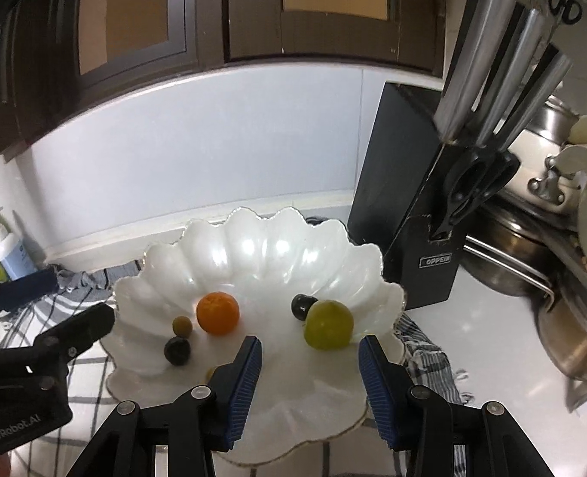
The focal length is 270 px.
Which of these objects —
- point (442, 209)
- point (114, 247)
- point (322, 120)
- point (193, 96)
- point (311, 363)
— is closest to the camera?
point (442, 209)

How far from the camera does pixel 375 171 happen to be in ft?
0.878

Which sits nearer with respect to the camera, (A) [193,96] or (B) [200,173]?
(A) [193,96]

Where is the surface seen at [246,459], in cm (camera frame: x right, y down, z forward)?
(-3.0, 12.4, 11.0)

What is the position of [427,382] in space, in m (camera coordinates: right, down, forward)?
(0.127, 0.134, 0.201)

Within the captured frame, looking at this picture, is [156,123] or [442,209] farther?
[156,123]

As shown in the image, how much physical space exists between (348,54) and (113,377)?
484 mm

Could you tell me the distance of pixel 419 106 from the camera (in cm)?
17.7

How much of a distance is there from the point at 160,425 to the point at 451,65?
23.2 centimetres

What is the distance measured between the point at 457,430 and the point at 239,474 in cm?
18.6

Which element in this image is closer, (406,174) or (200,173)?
(406,174)

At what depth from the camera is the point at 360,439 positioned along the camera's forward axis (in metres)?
0.166

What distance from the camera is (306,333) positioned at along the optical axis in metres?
0.227

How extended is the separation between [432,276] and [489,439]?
23.5cm

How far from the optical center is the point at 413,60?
1.113ft

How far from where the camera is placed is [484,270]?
11.55 inches

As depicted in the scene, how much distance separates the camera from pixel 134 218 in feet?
1.178

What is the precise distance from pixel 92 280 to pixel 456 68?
49.9cm

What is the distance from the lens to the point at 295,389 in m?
0.204

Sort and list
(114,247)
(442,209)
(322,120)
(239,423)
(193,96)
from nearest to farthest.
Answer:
1. (239,423)
2. (442,209)
3. (193,96)
4. (322,120)
5. (114,247)

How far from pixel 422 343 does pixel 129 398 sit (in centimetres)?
27.4

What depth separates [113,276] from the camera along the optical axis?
341 mm

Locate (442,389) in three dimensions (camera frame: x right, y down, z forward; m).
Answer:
(0.140, 0.138, 0.190)
